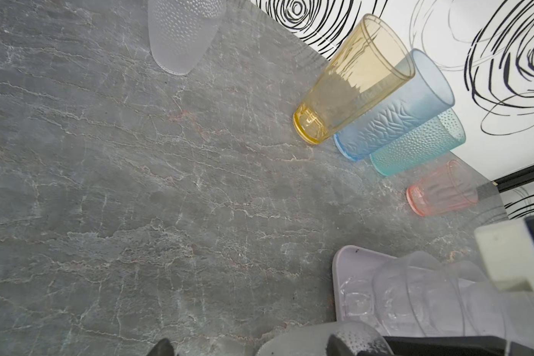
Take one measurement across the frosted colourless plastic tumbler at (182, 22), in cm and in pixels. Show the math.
True size ≈ 7.3 cm
Edge pixels: (148, 22), (220, 22)
Apparent size = 220 - 148 = 72 px
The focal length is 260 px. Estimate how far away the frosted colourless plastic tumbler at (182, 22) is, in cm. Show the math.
Distance = focal length · true size / apparent size = 260 · 7.3 / 72 = 26.4 cm
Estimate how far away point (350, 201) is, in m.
0.379
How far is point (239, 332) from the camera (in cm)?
23.0
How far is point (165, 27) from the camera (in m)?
0.252
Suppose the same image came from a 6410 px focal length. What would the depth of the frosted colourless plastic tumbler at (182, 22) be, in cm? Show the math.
Distance = focal length · true size / apparent size = 6410 · 7.3 / 72 = 649.9 cm
